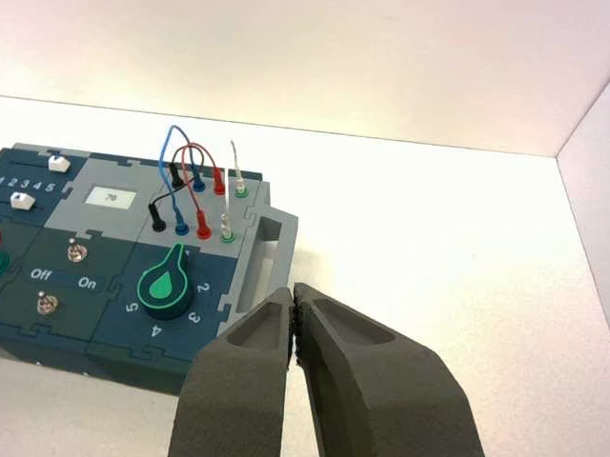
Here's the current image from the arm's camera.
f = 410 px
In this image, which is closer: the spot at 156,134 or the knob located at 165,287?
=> The knob located at 165,287, I think.
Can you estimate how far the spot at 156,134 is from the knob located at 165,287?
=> Straight line: 336 mm.
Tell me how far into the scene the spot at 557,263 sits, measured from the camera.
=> Approximately 480 mm.
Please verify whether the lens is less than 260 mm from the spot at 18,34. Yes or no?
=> No
